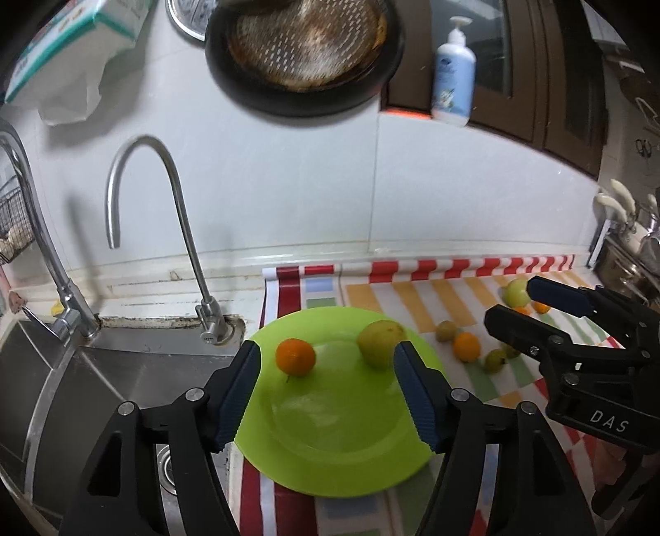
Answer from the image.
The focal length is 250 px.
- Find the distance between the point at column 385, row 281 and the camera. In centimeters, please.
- 38.6cm
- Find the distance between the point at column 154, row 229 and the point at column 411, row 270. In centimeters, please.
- 39.7cm
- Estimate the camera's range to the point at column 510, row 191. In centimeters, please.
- 33.5cm
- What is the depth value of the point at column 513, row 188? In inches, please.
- 13.0in
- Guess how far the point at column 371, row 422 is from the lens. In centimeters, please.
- 20.4cm
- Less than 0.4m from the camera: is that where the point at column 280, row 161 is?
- yes
